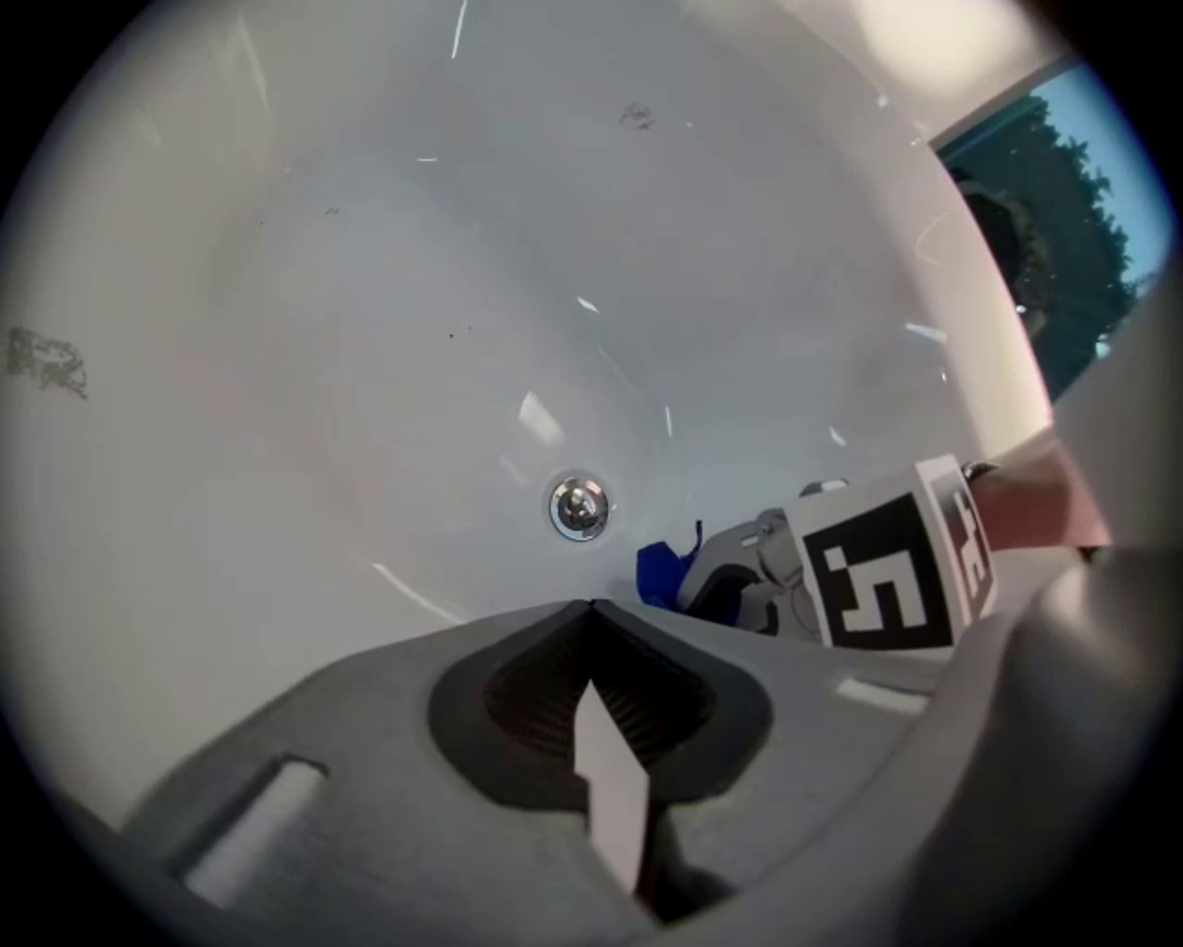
* **viewer distance to the drain:** 14.0 inches
